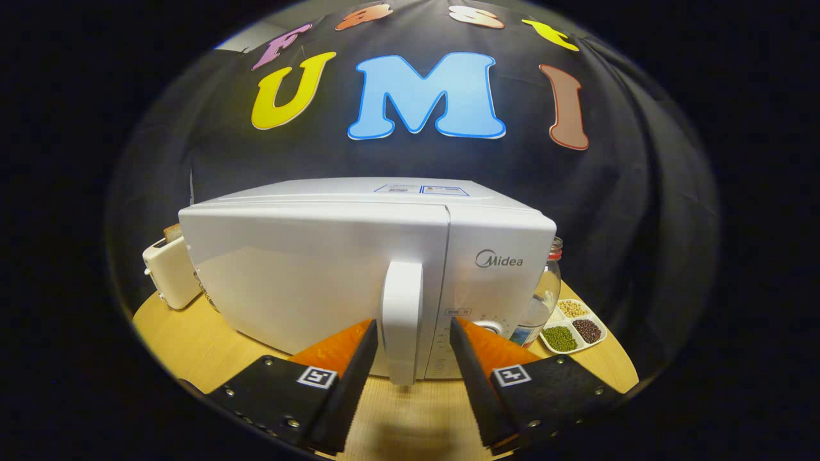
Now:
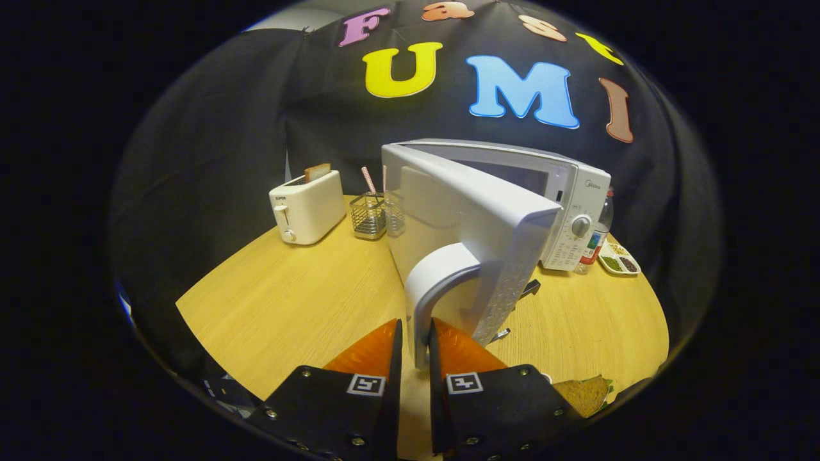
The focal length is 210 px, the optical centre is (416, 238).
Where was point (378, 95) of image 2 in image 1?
[258, 127]
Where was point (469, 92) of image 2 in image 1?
[352, 108]
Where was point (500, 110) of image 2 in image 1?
[387, 126]
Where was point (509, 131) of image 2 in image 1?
[402, 154]
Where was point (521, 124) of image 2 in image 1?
[418, 142]
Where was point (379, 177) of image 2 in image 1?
hidden
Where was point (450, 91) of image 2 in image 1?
[327, 110]
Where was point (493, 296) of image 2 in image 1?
moved
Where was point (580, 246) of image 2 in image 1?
hidden
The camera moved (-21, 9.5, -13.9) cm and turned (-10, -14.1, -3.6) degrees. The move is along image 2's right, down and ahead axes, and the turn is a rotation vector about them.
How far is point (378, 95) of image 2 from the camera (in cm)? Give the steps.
Match in image 1: (258, 127)
Lens distortion: too large to triangulate
Estimated depth: about 57.5 cm
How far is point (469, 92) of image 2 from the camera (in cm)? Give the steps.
Match in image 1: (352, 108)
Lens distortion: too large to triangulate
Estimated depth: about 48.9 cm
